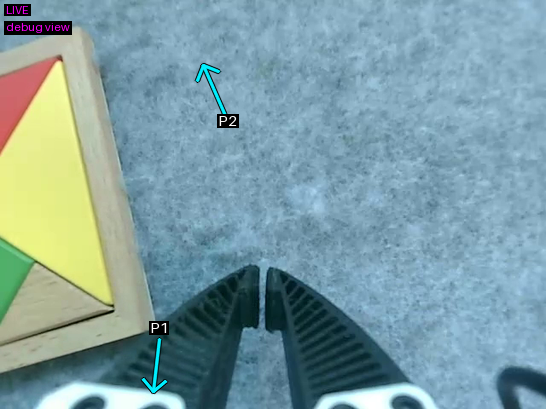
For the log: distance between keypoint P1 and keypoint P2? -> 11.9 cm.
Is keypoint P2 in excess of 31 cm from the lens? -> No.
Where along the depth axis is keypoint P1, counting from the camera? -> 7.9 cm.
